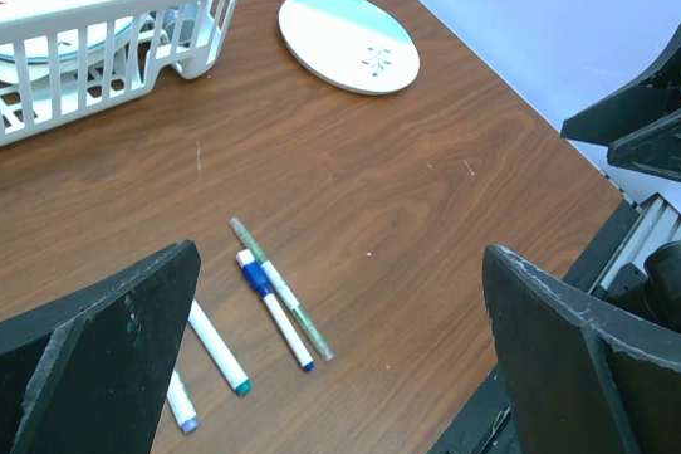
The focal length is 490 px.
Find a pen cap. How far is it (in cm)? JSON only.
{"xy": [251, 269], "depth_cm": 42.6}
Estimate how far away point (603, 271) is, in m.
0.625
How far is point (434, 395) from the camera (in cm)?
43.4
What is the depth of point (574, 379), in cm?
8.5
